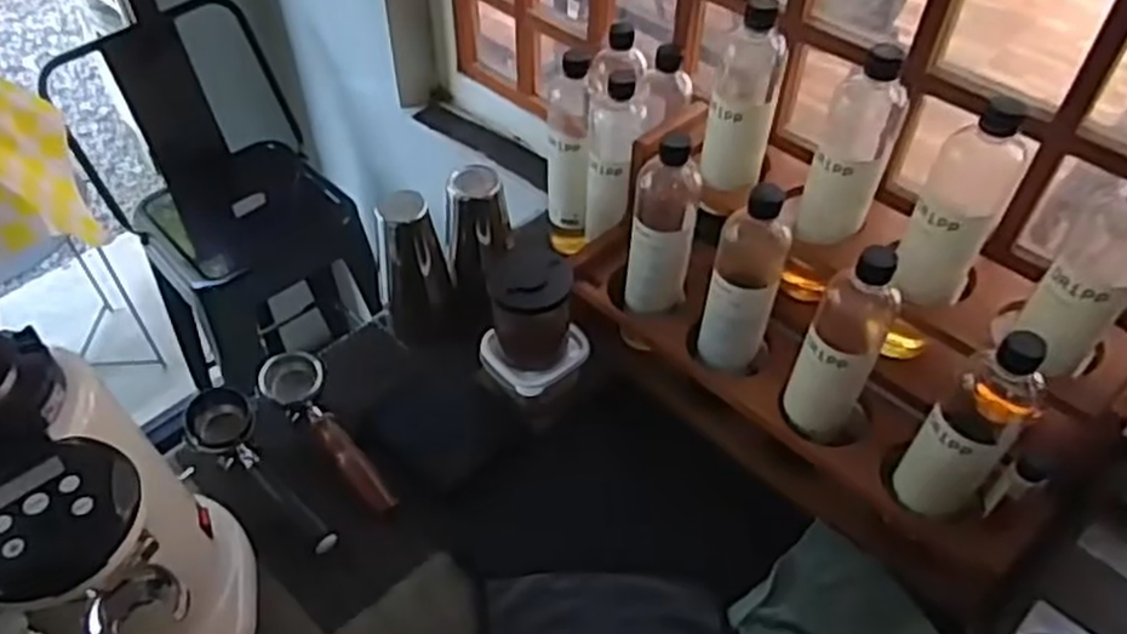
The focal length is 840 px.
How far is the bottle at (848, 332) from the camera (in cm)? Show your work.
Edges: (883, 245), (806, 437)
True span ≈ 19.3 cm
Apparent span = √((883 − 806)² + (437 − 245)²) = 207 px
Depth = focal length × true span / apparent span = 840 × 19.3 / 207 = 78.3 cm
